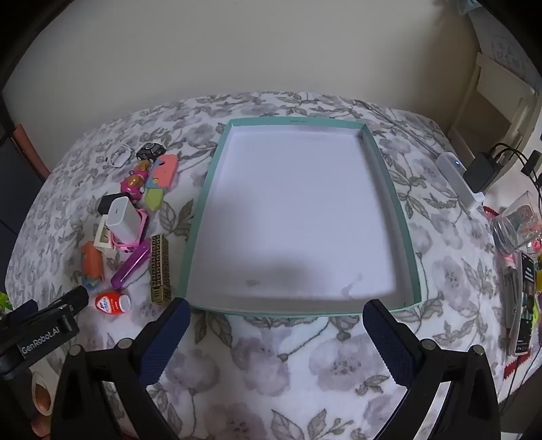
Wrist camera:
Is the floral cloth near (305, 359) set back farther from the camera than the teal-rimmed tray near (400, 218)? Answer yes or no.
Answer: No
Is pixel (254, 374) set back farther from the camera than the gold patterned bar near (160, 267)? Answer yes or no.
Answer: No
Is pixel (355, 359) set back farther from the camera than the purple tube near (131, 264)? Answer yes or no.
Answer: No
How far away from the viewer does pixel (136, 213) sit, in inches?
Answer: Approximately 8.7 in
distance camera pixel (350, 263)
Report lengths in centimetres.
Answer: Approximately 20.8 cm
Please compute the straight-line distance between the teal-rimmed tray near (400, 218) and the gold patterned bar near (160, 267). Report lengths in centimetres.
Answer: Approximately 27.1 cm
